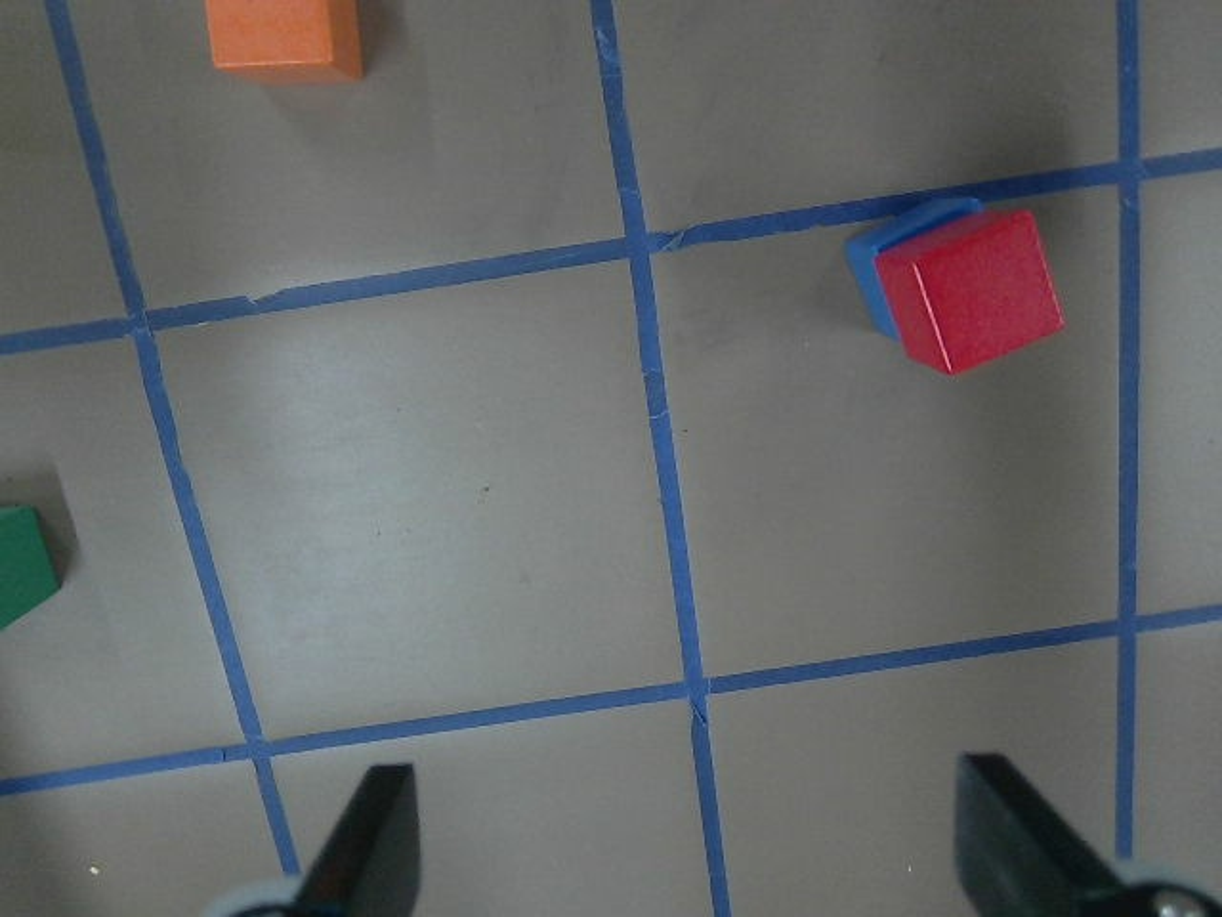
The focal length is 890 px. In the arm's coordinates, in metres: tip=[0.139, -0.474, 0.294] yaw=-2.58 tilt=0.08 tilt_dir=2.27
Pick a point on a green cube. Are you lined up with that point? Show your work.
Green cube: at (27, 574)
Going straight down, the gripper lands at: (632, 459)
Offset right in the picture ≈ -0.307 m
Offset up in the picture ≈ -0.047 m
Picture right, in the arm's axes = (cos(yaw), sin(yaw)) = (cos(-2.58), sin(-2.58)) = (-0.846, -0.533)
Picture up, in the arm's axes = (-sin(yaw), cos(yaw)) = (0.533, -0.846)
Move = offset right × picture right + offset up × picture up = -0.307 × (-0.846, -0.533) + (-0.047) × (0.533, -0.846) = (0.235, 0.203) m
Goal = tip + move = (0.139, -0.474) + (0.235, 0.203) = (0.374, -0.271) m
Distance to move = √(0.235² + 0.203²) = 0.311 m
Lined up (within 0.02 m)? 0.311 ≥ 0.02, so no
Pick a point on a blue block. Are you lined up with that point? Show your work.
Blue block: at (944, 211)
Going straight down, the gripper lands at: (632, 459)
Offset right in the picture ≈ 0.137 m
Offset up in the picture ≈ 0.116 m
Picture right, in the arm's axes = (cos(yaw), sin(yaw)) = (cos(-2.58), sin(-2.58)) = (-0.846, -0.533)
Picture up, in the arm's axes = (-sin(yaw), cos(yaw)) = (0.533, -0.846)
Move = offset right × picture right + offset up × picture up = 0.137 × (-0.846, -0.533) + 0.116 × (0.533, -0.846) = (-0.054, -0.171) m
Goal = tip + move = (0.139, -0.474) + (-0.054, -0.171) = (0.085, -0.645) m
Distance to move = √((-0.054)² + (-0.171)²) = 0.179 m
Lined up (within 0.02 m)? 0.179 ≥ 0.02, so no
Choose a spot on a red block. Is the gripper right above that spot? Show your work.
Red block: at (969, 285)
Going straight down, the gripper lands at: (632, 459)
Offset right in the picture ≈ 0.129 m
Offset up in the picture ≈ 0.084 m
Picture right, in the arm's axes = (cos(yaw), sin(yaw)) = (cos(-2.58), sin(-2.58)) = (-0.846, -0.533)
Picture up, in the arm's axes = (-sin(yaw), cos(yaw)) = (0.533, -0.846)
Move = offset right × picture right + offset up × picture up = 0.129 × (-0.846, -0.533) + 0.084 × (0.533, -0.846) = (-0.064, -0.140) m
Goal = tip + move = (0.139, -0.474) + (-0.064, -0.140) = (0.075, -0.614) m
Distance to move = √((-0.064)² + (-0.140)²) = 0.154 m
Lined up (within 0.02 m)? 0.154 ≥ 0.02, so no
